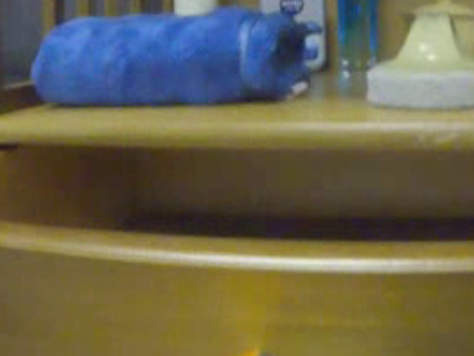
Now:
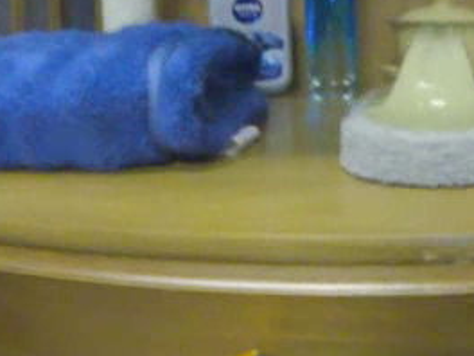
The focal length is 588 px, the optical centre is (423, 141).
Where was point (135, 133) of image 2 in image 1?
[230, 77]
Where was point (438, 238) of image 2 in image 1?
[426, 128]
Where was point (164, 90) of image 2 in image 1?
[250, 49]
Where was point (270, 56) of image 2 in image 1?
[310, 40]
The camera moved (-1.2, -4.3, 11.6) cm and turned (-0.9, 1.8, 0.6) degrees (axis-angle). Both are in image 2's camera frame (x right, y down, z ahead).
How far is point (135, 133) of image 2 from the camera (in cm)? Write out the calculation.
Same point in image 1: (230, 77)
Lens distortion: too large to triangulate
Estimated depth ≈ 21.3 cm
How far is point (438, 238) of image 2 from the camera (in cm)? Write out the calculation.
Same point in image 1: (426, 128)
Lens distortion: too large to triangulate
Estimated depth ≈ 16.4 cm
